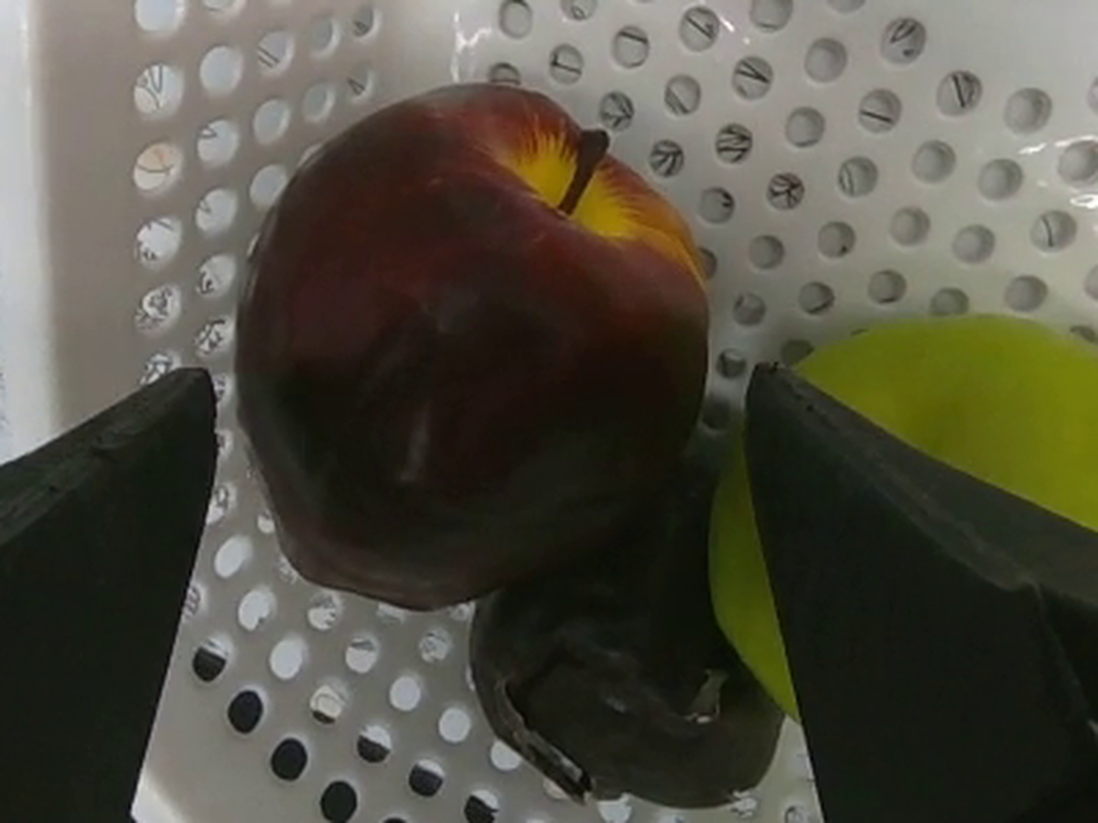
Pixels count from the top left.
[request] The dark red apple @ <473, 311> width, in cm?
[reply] 7.2 centimeters
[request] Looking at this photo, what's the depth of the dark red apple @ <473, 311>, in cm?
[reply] 13.8 centimeters
